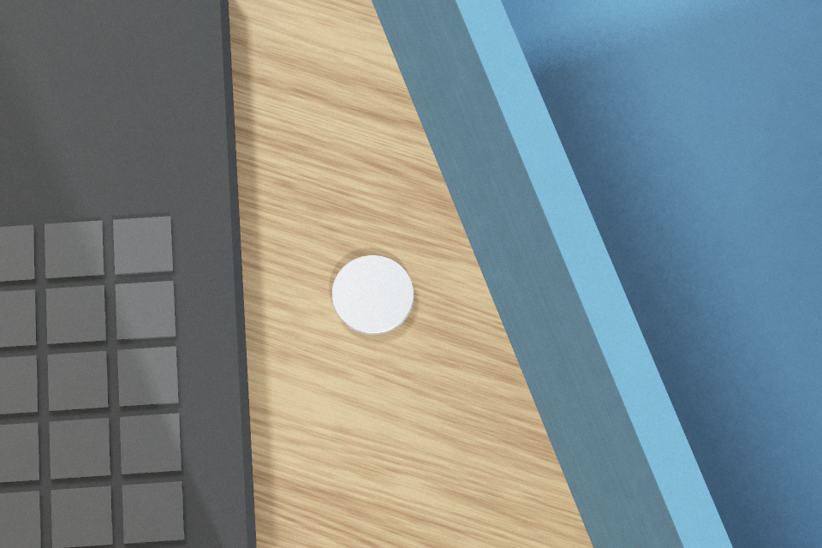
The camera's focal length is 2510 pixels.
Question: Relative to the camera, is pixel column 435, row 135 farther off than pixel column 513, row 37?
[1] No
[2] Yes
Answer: 2

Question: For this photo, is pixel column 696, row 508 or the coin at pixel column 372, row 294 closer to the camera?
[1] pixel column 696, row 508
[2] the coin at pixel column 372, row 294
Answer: 1

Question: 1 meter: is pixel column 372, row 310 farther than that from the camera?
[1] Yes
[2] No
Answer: 2

